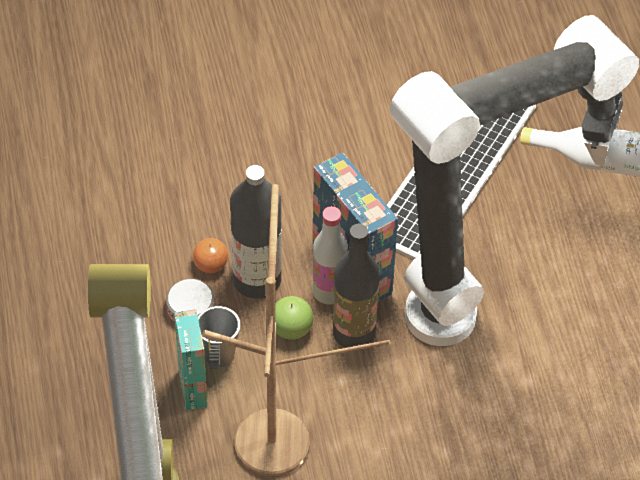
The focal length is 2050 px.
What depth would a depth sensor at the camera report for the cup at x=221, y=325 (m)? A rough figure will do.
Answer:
3.6
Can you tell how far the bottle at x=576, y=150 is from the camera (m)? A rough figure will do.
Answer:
3.5
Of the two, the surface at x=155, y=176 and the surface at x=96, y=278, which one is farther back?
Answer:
surface at x=155, y=176
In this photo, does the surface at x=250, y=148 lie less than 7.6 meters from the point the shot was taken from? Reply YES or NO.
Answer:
YES
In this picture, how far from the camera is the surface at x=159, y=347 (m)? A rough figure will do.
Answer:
3.6
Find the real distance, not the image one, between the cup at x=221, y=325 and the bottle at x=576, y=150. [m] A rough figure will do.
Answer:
0.7
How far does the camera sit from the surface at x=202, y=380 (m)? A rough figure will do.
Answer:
3.5
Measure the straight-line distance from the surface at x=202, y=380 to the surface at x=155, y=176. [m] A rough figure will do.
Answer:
0.5
